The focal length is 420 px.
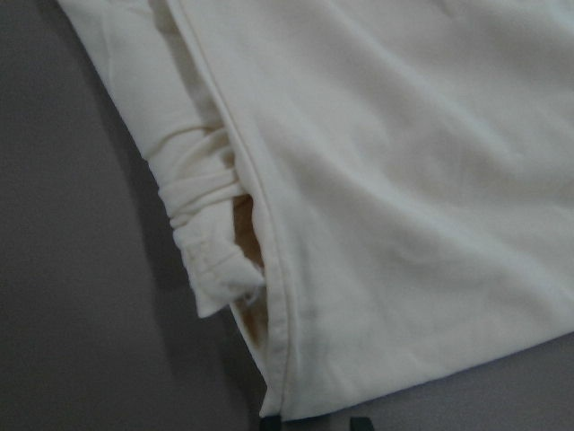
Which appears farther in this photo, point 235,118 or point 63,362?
point 63,362

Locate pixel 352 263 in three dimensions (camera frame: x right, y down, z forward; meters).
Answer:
(0.023, 0.016, 0.148)

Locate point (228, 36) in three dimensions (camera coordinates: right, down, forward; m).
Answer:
(-0.019, -0.060, 0.137)

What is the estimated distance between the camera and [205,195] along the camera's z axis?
0.418ft

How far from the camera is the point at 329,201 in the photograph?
0.139 metres

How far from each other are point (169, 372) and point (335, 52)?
5.20 inches

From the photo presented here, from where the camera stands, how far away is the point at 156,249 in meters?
0.157

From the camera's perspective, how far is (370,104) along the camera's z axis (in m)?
0.153

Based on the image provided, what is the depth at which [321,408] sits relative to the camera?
0.154 meters

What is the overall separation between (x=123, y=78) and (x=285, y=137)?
59 millimetres

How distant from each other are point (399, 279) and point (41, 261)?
13.0 cm

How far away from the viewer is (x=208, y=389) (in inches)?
6.18

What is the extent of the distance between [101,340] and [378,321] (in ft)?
0.332

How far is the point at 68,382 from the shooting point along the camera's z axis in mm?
148

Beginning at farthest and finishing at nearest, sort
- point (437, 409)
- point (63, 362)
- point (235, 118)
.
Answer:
point (437, 409), point (63, 362), point (235, 118)

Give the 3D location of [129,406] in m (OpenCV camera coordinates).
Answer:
(-0.057, 0.068, 0.151)

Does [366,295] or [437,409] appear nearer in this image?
[366,295]

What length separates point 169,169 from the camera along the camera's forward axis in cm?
13.4

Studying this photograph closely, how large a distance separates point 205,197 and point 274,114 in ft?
0.112

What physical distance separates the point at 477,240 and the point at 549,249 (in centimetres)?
3.7

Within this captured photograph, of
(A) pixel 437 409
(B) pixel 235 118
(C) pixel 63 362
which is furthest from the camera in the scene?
(A) pixel 437 409

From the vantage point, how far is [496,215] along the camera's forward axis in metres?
0.169
